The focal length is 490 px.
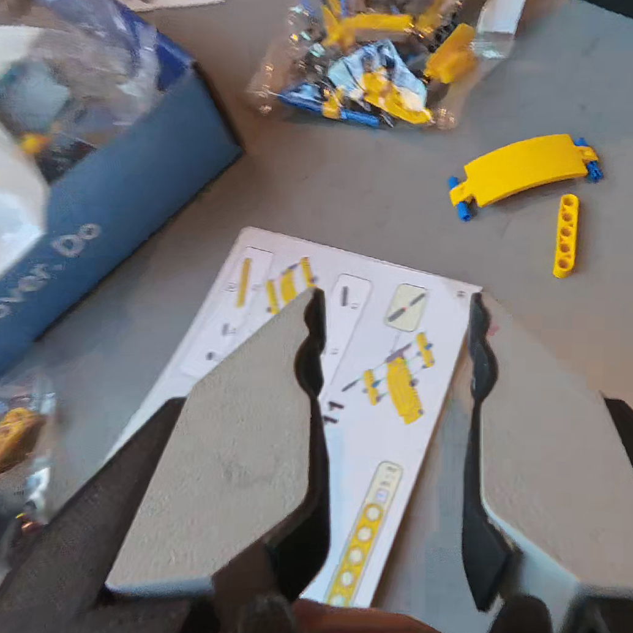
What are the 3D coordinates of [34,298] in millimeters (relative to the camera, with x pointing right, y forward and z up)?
(-128, 258, 7)

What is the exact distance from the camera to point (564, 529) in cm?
6.3

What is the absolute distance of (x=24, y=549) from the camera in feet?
0.67

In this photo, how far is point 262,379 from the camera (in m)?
0.10

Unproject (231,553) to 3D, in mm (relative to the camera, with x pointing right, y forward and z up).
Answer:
(-11, 67, -32)

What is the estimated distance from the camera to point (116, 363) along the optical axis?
25.6cm

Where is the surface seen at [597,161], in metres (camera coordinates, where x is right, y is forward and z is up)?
(0.137, 0.223, 0.075)

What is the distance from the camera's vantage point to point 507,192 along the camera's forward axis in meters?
0.22

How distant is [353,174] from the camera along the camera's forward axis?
264mm

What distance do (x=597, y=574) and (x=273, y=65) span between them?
300 mm

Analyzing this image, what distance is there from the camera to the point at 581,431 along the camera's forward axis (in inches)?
3.07

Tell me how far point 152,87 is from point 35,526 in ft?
0.63

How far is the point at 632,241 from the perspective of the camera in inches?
7.99

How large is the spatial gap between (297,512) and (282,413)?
0.02 meters

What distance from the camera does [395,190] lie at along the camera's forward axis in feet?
0.82
